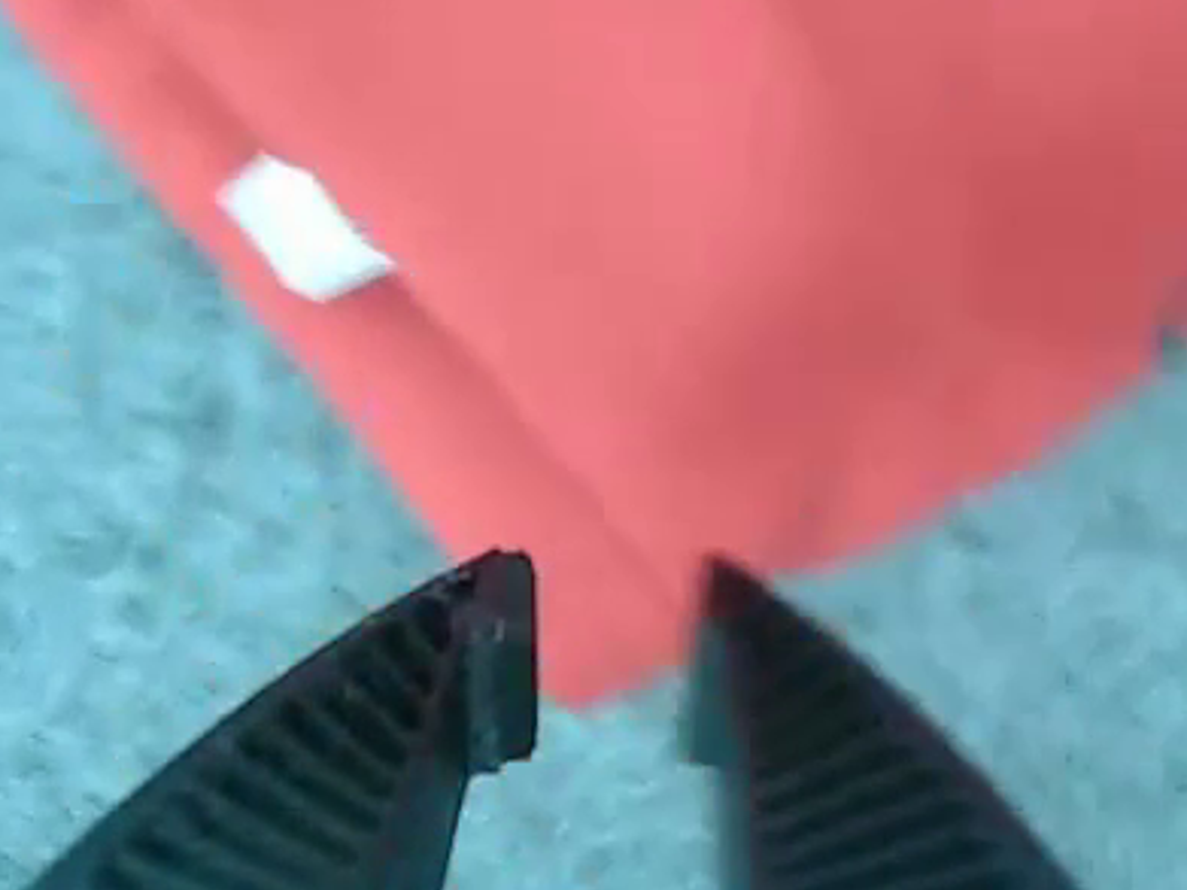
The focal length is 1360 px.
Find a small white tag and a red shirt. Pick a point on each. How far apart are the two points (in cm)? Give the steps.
Small white tag: at (302, 223), depth ≈ 18.0 cm
Red shirt: at (636, 98), depth ≈ 17.0 cm
Gap across the image ≈ 4.6 cm
Depth gap = 18.0 − 17.0 = 1.0 cm
Distance = √(gap across the image² + depth gap²) = √(4.6² + 1.0²) = 4.7 cm
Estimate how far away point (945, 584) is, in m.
0.20
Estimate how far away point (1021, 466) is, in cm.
19.4
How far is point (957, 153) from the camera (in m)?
0.17
